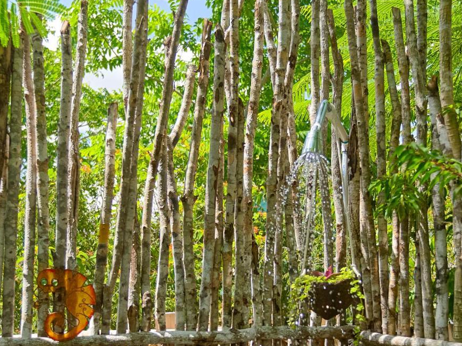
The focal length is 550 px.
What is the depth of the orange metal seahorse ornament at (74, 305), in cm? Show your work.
Edges: (63, 268), (63, 341)
Physical size ~ 23.2 cm
Size in pixels = 341 - 268 = 73 px
Distance from the camera = focal length * physical size / size in pixels = 550 * 23.2 / 73 = 174.8 cm
